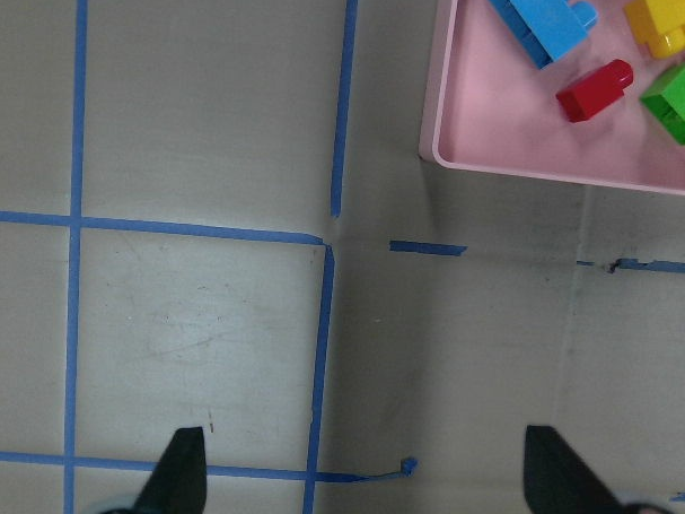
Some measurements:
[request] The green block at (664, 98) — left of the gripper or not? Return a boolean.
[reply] False
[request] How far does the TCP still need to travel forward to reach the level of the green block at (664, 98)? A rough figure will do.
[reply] 12 inches.
